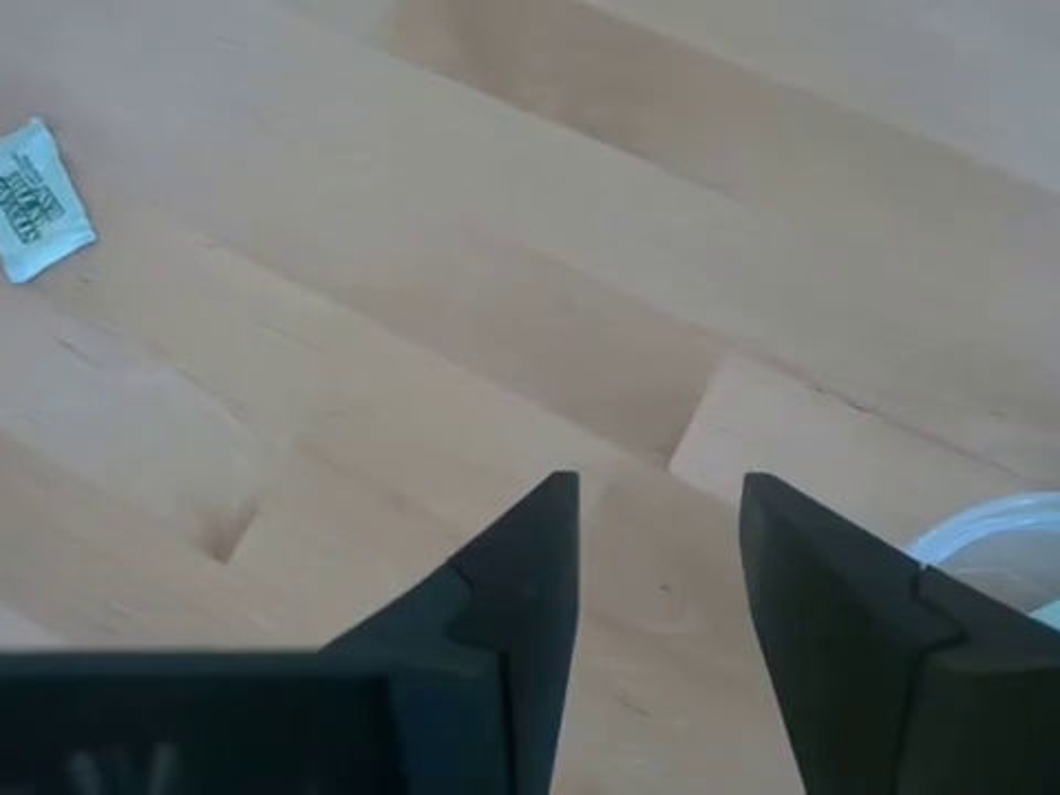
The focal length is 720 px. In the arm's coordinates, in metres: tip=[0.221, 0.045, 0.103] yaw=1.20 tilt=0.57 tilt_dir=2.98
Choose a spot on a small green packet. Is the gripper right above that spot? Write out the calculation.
Small green packet: pixel (34, 210)
Where the gripper would land: (685, 531)
Offset right in the image: about -0.242 m
Offset up in the image: about 0.118 m
Image right, in the arm's axes = (cos(yaw), sin(yaw)) = (cos(1.20), sin(1.20)) = (0.362, 0.932)
Image up, in the arm's axes = (-sin(yaw), cos(yaw)) = (-0.932, 0.362)
Move = offset right * image right + offset up * image up = -0.242 * (0.362, 0.932) + 0.118 * (-0.932, 0.362) = (-0.198, -0.183) m
Goal = tip + move = (0.221, 0.045) + (-0.198, -0.183) = (0.023, -0.138) m
Length of the move = sqrt((-0.198)^2 + (-0.183)^2) = 0.270 m
Lined up (within 0.02 m)? 0.270 >= 0.02, so no
